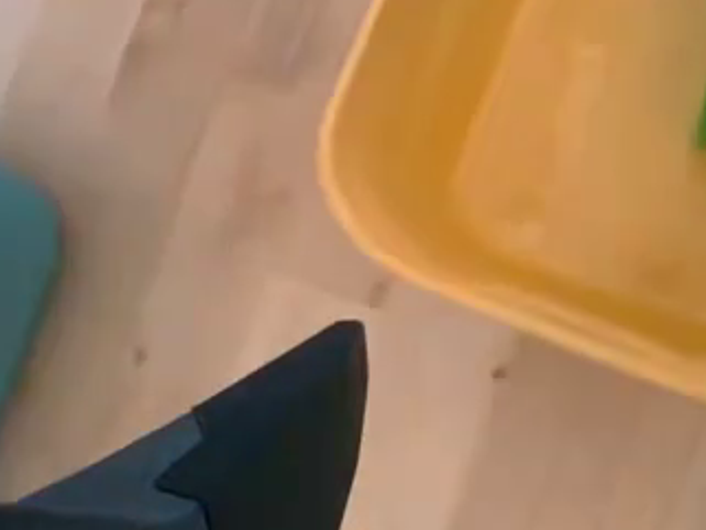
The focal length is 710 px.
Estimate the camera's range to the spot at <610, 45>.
Roughly 0.234 metres from the viewpoint.
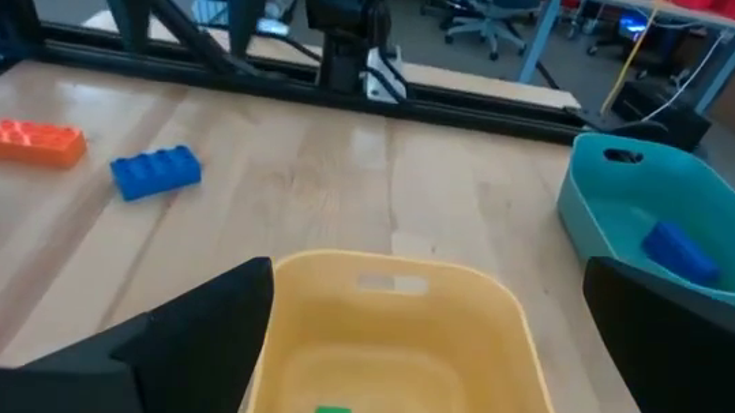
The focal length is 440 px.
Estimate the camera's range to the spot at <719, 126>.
Roughly 2.870 metres from the viewpoint.
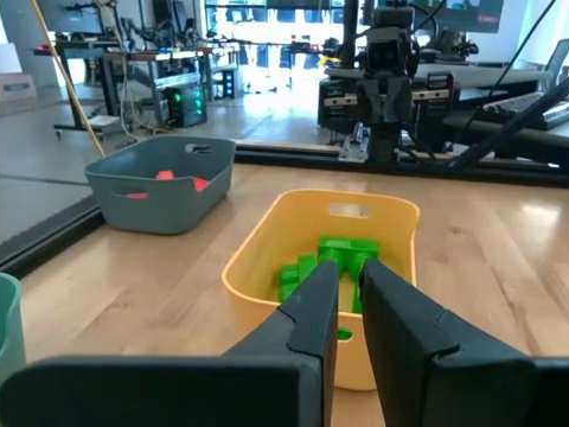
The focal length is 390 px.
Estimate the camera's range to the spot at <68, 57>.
Roughly 3.809 metres from the viewpoint.
